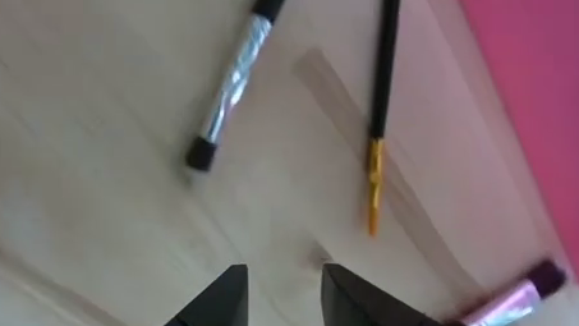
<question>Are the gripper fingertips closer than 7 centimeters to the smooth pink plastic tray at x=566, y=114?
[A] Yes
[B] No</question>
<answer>[B]</answer>
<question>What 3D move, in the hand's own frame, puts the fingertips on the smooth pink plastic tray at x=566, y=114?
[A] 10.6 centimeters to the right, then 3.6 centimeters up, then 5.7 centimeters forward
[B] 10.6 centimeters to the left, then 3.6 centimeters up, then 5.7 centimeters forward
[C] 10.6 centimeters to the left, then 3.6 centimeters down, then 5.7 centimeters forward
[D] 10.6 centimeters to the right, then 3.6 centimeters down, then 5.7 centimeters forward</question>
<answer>[A]</answer>
